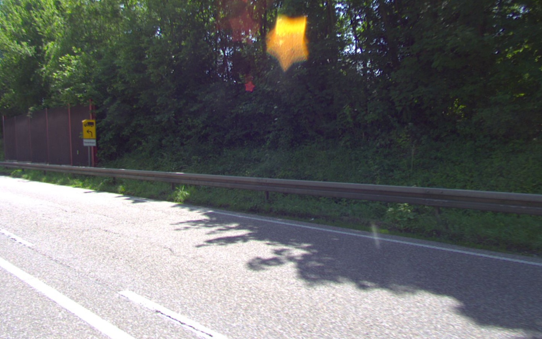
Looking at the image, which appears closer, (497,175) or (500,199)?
(500,199)

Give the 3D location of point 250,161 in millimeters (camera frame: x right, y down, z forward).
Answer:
(-777, -281, 13953)

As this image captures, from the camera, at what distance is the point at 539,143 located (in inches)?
370

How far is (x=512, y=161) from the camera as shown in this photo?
900 cm

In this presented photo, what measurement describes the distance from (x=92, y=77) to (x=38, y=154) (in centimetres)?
898

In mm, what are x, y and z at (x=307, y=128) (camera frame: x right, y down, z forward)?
(1297, -1444, 13664)

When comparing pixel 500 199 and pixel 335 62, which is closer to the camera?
pixel 500 199

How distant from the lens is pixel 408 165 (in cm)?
1024

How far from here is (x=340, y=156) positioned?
11647 mm

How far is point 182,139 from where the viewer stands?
698 inches

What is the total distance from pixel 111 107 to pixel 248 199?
39.5 ft

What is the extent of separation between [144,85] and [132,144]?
10.4 ft

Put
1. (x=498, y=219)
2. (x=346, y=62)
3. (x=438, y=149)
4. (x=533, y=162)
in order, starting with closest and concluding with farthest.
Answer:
(x=498, y=219)
(x=533, y=162)
(x=438, y=149)
(x=346, y=62)

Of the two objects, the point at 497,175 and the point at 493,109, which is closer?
the point at 497,175

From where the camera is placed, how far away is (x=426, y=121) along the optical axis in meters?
12.7

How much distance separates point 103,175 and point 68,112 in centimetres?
921

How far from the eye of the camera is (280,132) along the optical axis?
14400mm

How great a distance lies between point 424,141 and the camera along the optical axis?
37.5ft

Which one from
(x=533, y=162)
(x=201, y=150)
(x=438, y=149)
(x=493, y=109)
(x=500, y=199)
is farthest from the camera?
(x=201, y=150)

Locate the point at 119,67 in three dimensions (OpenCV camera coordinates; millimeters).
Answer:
(-8144, -5298, 19755)

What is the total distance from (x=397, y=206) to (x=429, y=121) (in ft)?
14.7

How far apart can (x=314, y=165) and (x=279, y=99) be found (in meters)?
3.18

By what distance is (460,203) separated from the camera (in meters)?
6.53
